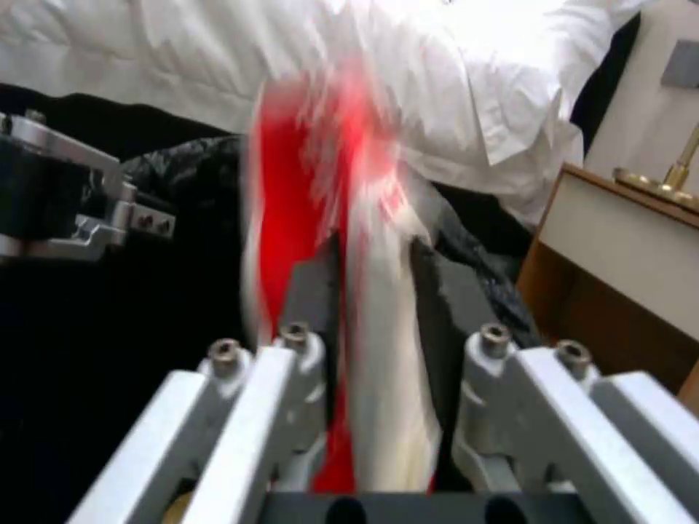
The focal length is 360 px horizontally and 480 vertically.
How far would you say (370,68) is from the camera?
602 millimetres

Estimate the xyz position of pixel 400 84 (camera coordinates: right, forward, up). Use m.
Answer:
(0.090, 0.644, 0.243)

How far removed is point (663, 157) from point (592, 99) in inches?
9.14

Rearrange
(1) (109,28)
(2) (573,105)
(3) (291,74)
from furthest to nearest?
(2) (573,105) > (3) (291,74) > (1) (109,28)

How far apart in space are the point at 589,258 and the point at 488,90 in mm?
404

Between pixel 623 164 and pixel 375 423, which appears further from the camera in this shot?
pixel 623 164

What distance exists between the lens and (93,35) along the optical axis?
418 mm

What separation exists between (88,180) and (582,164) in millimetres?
1325

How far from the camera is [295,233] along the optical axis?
0.443ft

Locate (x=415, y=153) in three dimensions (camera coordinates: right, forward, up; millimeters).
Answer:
(128, 708, 162)

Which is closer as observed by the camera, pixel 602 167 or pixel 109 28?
pixel 109 28

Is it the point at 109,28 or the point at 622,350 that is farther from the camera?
the point at 622,350

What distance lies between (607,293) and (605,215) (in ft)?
1.145

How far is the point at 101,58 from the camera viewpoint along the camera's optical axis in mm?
430

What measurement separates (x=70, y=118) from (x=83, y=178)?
38.4 centimetres

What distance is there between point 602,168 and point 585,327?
1.257 feet

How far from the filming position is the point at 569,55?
1.009 metres

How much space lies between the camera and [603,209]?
82.2 centimetres

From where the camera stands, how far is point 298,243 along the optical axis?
135mm

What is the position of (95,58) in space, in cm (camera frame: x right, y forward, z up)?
(-31.2, 42.8, 18.6)

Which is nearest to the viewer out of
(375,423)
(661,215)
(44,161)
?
(375,423)

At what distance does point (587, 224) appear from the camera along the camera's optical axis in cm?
84.7

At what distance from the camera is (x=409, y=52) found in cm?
64.8
